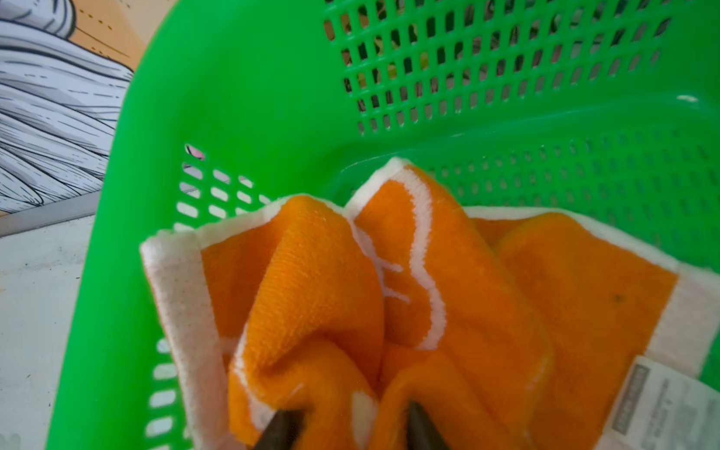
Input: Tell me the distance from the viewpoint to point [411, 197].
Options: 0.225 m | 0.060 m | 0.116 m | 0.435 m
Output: 0.116 m
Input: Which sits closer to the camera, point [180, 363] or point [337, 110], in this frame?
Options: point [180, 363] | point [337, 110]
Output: point [180, 363]
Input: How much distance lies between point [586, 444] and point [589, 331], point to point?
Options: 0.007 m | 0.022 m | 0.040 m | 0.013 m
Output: 0.040 m
